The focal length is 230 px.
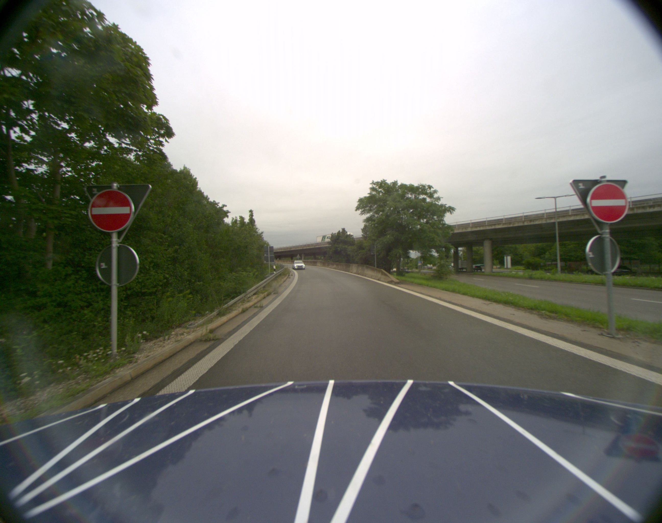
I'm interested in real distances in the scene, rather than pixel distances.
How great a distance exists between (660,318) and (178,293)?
14.8 m

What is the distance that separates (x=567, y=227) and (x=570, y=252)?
5580 cm

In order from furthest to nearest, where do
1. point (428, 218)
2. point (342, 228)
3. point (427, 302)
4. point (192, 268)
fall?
1. point (342, 228)
2. point (428, 218)
3. point (427, 302)
4. point (192, 268)

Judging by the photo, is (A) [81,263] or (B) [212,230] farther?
(B) [212,230]

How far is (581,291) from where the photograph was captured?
1369 centimetres

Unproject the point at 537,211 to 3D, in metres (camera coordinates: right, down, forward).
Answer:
(28.06, -7.21, 31.84)

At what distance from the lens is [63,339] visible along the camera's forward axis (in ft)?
12.6

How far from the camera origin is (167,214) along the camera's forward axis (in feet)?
21.5

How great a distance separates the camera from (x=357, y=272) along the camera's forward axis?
24.6m

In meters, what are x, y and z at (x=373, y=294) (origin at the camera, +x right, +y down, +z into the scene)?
(1.95, 1.44, 11.06)

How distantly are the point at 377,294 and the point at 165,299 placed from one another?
26.6 ft

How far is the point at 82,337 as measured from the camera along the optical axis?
4094 mm

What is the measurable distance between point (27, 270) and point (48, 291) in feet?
2.48

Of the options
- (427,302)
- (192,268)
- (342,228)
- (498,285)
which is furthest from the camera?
(342,228)

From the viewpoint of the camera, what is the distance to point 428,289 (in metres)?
12.4

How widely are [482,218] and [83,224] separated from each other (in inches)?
1751

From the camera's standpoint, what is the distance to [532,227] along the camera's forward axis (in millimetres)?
34720

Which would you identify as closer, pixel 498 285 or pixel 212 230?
pixel 212 230

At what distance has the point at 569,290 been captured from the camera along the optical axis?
1419 cm

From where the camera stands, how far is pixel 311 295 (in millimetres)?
11795

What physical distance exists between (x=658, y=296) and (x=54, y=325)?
21.3 metres

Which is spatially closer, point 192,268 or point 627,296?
point 192,268

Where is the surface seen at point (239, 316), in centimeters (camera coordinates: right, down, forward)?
(-296, 165, 740)
